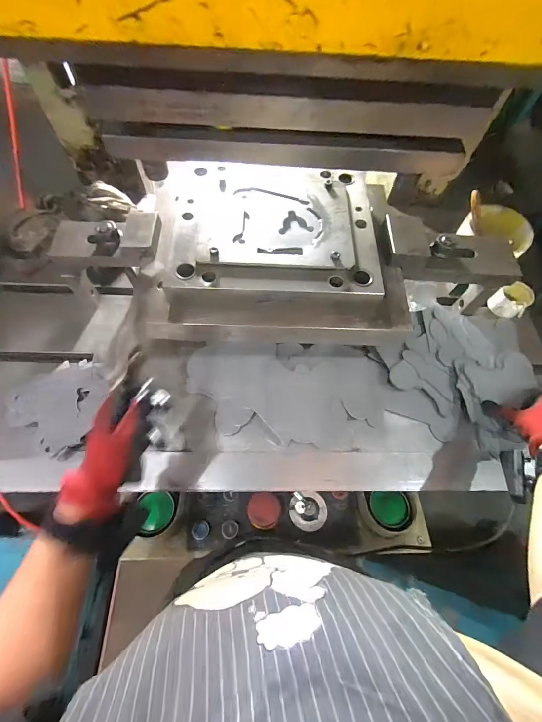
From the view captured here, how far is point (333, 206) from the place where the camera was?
53.6cm

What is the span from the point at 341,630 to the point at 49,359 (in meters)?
0.667

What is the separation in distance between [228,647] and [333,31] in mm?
359

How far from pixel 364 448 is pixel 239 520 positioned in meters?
0.257

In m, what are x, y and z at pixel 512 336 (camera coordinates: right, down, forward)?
(0.509, -0.053, 0.684)

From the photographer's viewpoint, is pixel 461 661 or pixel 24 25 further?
pixel 461 661

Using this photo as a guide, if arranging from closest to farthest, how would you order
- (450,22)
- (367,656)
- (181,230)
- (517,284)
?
(450,22) → (367,656) → (181,230) → (517,284)

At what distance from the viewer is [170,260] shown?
47.9 centimetres

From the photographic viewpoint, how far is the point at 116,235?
552mm

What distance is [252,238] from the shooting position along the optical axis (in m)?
0.502

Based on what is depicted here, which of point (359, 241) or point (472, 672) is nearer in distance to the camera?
point (472, 672)

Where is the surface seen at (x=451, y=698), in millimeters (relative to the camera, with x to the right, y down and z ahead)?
(98, 183, 175)

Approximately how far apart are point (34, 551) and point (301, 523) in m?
0.404

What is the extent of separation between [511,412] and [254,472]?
0.449 metres

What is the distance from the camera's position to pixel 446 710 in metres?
0.172

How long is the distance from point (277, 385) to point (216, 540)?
0.288m

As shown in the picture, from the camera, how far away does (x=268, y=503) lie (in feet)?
1.924

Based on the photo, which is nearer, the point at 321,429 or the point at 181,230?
the point at 181,230

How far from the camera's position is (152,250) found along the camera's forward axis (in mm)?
537

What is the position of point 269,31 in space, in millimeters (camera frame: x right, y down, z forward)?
(-1, -148, 145)

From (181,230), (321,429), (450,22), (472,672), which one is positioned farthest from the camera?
(321,429)

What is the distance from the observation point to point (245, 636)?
227 mm

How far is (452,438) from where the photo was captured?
585 mm
